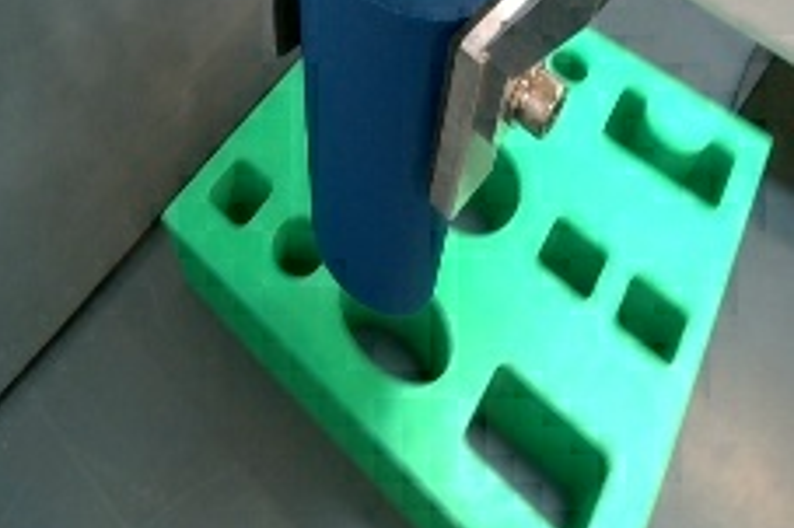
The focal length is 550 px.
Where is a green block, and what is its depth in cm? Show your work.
Location: (529, 417)
Edge pixels: (352, 453), (704, 102)
Size in pixels = √((704 - 352)² + (453 - 102)²) = 497 px
Physical size ≈ 23.9 cm
Distance = focal length × physical size / size in pixels = 550 × 23.9 / 497 = 26.4 cm
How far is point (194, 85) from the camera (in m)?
0.333
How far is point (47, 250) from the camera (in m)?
0.287
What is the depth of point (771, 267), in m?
0.311
